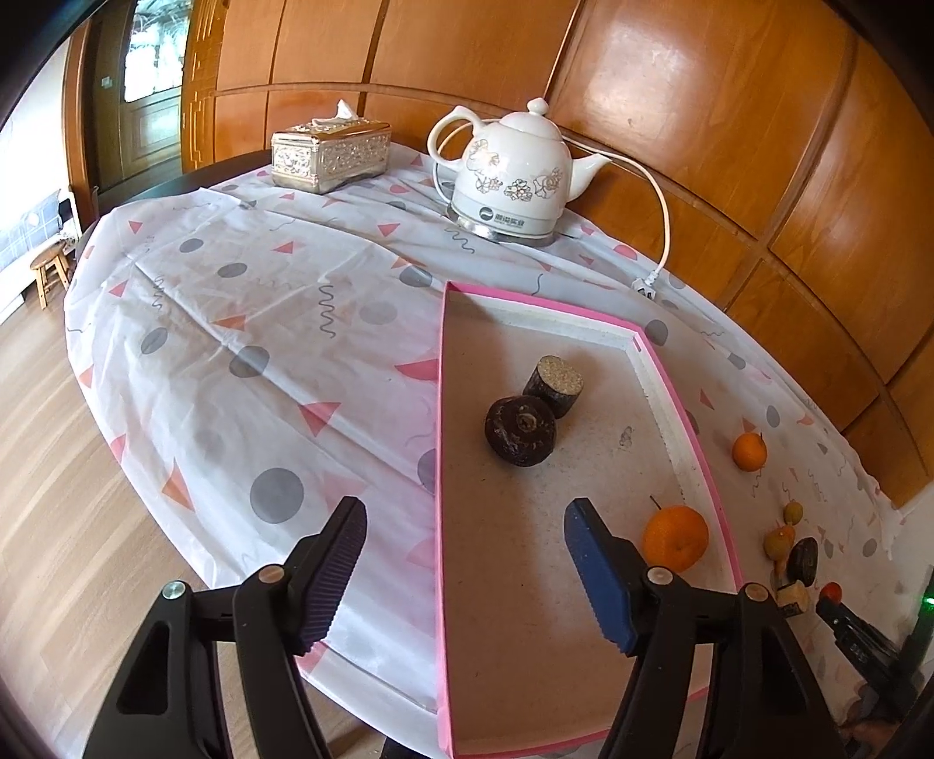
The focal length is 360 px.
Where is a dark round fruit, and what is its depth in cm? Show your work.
Location: (520, 422)
Opposite edges: (517, 396), (523, 466)
Apparent size = sqrt((523 - 517)**2 + (466 - 396)**2) = 70 px
Actual size ~ 4.1 cm
Depth = focal length * actual size / apparent size = 360 * 4.1 / 70 = 21.1 cm
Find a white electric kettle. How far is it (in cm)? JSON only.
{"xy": [517, 172], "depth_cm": 34.7}
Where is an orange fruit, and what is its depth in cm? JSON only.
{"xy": [676, 536], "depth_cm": 16.5}
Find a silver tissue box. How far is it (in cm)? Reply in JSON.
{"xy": [316, 156], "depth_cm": 37.2}
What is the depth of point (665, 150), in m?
0.35
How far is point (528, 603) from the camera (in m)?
0.16
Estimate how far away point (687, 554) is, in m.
0.16
